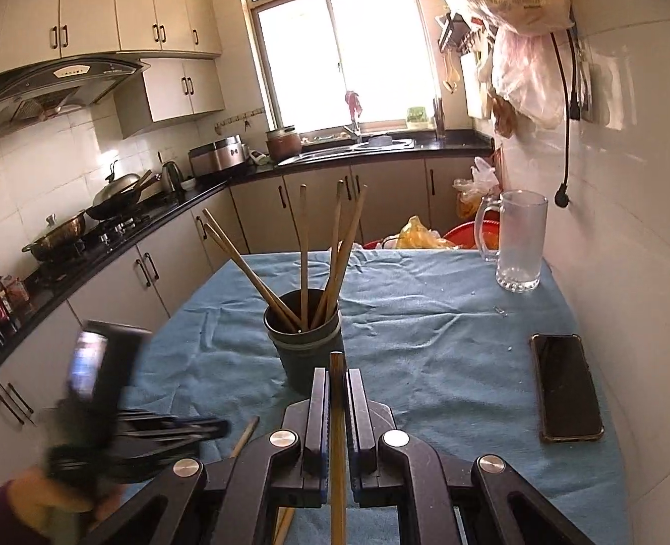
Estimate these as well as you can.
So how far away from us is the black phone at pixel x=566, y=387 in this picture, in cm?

Depth: 26.1 centimetres.

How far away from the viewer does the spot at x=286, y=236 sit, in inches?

Maybe 70.2 inches.

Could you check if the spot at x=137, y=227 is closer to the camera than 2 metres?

yes

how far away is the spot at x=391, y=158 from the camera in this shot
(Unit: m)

It's 1.403 metres away.

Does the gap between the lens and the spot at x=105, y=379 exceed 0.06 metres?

yes

